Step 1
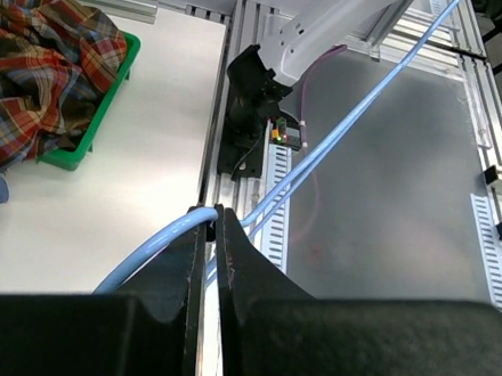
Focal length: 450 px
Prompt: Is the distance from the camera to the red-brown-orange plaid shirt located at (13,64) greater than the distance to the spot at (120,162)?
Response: No.

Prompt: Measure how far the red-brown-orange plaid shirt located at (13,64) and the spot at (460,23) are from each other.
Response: 98.8 centimetres.

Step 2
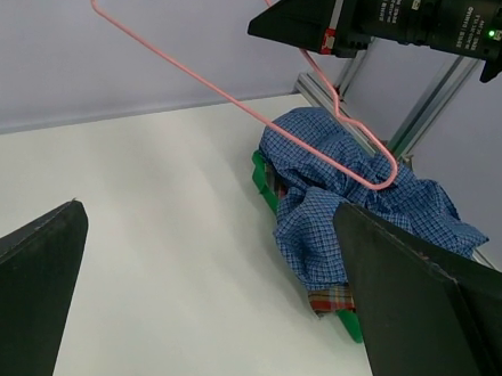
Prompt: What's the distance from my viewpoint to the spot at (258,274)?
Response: 72.3 centimetres.

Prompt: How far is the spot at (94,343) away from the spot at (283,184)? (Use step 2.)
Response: 37.1 centimetres.

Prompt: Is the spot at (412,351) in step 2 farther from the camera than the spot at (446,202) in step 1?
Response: No.

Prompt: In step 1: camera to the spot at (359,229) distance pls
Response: 71.2 centimetres.

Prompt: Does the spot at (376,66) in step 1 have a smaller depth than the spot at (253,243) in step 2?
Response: No.

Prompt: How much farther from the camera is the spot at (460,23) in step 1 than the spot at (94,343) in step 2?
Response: 48.8 centimetres.

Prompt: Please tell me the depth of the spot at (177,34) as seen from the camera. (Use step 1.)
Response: 79.2 centimetres.

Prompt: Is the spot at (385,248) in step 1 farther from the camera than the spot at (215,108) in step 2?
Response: No.

